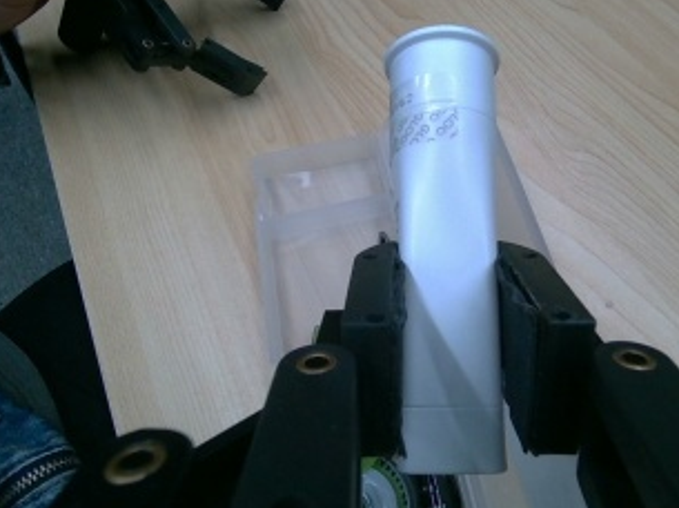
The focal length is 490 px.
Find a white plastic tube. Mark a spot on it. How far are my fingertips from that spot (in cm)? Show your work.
Where the fingertips would meet: at (442, 275), depth ≈ 11.2 cm
White plastic tube: at (441, 61), depth ≈ 10.8 cm
Forward = object depth - fingertip depth = 10.8 - 11.2 = -0.4 cm
Right of the fingertips ≈ 0.0 cm
Down from the fingertips ≈ -4.8 cm
Distance = sqrt(forward^2 + right^2 + down^2) = sqrt((-0.4)^2 + 0.0^2 + (-4.8)^2) = 4.8 cm
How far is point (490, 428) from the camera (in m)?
0.09
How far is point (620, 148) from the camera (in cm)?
28.0
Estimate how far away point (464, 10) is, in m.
0.34
